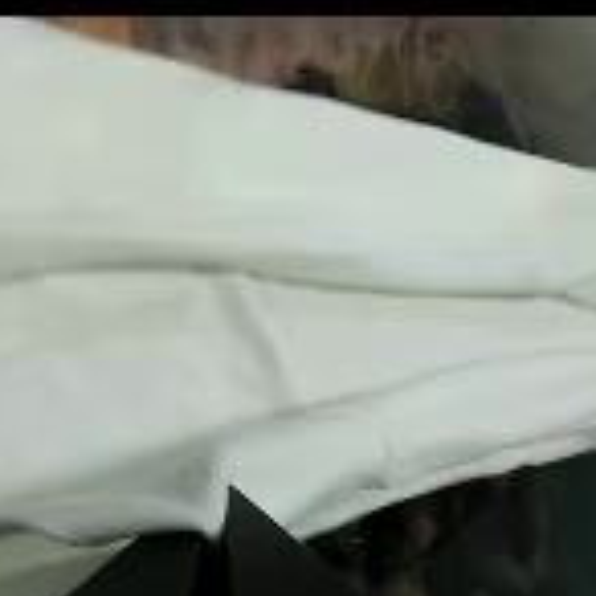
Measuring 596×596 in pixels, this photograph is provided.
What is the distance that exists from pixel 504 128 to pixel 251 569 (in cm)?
64.2

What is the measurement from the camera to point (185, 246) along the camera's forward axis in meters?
0.441

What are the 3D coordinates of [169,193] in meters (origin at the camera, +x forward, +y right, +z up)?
(0.451, -0.059, 0.048)

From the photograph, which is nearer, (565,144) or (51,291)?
(51,291)

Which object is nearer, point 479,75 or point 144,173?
point 144,173

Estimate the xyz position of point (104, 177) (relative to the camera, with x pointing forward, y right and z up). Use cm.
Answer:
(42.8, -8.5, 5.3)

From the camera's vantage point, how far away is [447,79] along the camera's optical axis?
27.04 inches

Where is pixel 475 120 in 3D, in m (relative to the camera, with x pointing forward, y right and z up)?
(0.710, 0.123, 0.123)

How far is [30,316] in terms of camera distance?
0.388m

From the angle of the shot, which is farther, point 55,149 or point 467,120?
point 467,120

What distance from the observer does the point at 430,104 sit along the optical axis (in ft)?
2.185

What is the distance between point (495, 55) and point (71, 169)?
422mm

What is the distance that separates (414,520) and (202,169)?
0.270 metres

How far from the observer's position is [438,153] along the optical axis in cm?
61.3

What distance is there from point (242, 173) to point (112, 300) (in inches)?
4.32

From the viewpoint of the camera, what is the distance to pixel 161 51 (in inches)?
19.15

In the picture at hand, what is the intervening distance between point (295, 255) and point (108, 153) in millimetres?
108

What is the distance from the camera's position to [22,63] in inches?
16.01

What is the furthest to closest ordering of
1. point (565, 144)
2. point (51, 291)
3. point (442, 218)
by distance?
point (565, 144)
point (442, 218)
point (51, 291)

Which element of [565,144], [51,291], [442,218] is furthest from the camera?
[565,144]

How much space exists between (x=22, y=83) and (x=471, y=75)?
0.393 metres

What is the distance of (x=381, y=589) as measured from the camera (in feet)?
1.892

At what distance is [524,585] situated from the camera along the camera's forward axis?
2.300 feet
